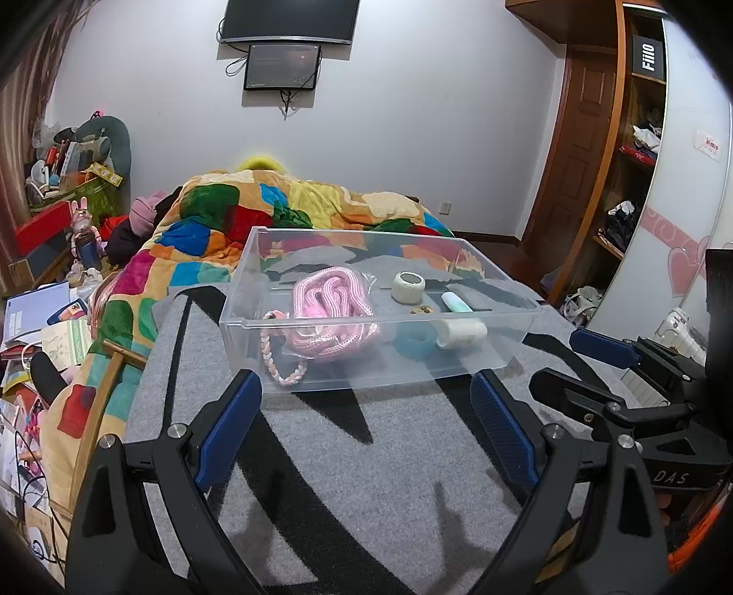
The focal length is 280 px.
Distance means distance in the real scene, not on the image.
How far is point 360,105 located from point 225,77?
82.4 centimetres

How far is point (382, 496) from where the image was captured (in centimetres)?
14.1

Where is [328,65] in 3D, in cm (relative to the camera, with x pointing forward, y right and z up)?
(119.1, -22.0, 131.4)

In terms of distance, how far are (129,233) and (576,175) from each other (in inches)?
104.64

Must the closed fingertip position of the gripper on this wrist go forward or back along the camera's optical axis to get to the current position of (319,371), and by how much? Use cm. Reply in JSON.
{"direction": "forward", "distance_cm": 5.9}

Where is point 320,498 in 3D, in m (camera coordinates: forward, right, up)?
(0.135, -0.028, -0.121)

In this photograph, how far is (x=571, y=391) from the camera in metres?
0.102

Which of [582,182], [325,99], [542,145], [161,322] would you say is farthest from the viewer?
[542,145]

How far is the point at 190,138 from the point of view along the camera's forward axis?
1211 millimetres

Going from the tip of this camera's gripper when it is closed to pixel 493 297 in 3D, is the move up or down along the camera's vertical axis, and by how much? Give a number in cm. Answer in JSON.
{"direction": "up", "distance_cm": 3.3}

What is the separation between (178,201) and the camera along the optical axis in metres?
0.581

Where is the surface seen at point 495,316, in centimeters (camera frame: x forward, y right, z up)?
(20.0, 9.9, -1.6)

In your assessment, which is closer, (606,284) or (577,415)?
(577,415)

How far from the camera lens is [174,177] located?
130.7 cm

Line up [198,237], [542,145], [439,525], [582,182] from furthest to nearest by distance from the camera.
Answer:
[542,145] → [582,182] → [198,237] → [439,525]

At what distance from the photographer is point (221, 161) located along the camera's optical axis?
137.2cm

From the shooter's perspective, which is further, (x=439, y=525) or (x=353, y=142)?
(x=353, y=142)

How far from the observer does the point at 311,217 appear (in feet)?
2.695

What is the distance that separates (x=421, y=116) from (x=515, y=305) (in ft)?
5.702

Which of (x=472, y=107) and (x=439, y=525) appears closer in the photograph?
(x=439, y=525)

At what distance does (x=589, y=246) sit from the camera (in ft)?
3.732

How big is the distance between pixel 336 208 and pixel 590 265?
4.720ft

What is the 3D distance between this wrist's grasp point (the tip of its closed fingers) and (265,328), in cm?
6.5

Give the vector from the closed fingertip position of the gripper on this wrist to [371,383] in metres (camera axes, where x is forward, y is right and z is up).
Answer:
(0.082, 0.004, -0.034)

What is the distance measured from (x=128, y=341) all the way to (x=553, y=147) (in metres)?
2.720

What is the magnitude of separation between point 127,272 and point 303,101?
1386 mm

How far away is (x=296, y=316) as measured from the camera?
244mm
